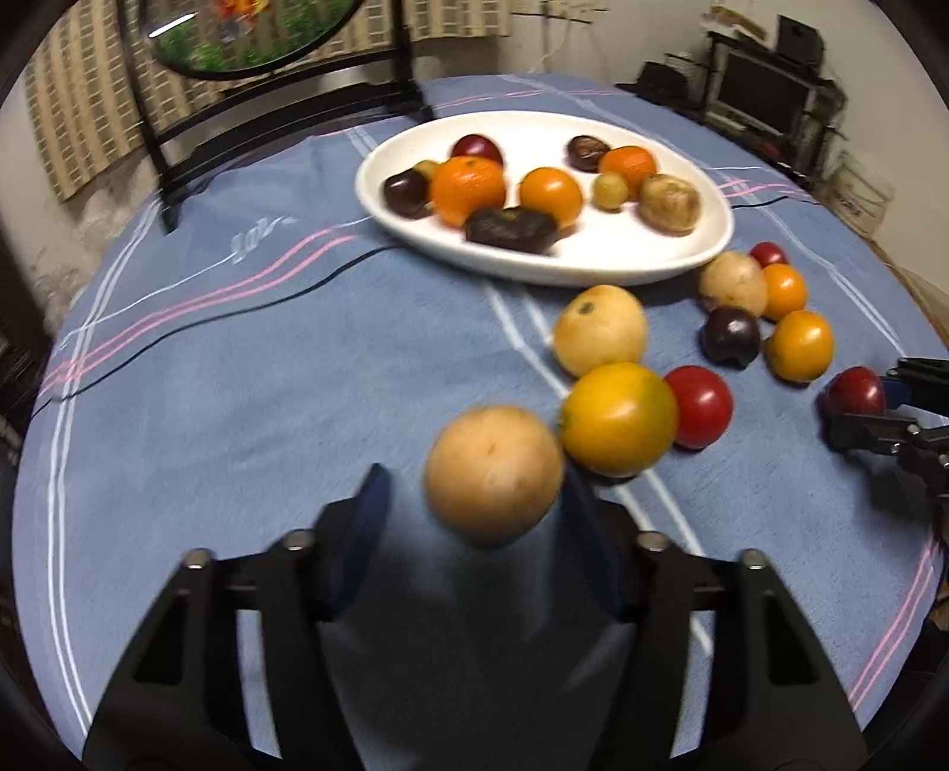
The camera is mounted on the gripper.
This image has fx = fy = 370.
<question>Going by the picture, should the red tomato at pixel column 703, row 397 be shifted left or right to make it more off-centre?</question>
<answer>right</answer>
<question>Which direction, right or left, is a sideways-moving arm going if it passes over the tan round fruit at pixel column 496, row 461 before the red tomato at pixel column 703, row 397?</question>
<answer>right</answer>
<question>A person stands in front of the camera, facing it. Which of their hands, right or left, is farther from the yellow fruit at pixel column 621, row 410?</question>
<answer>right</answer>
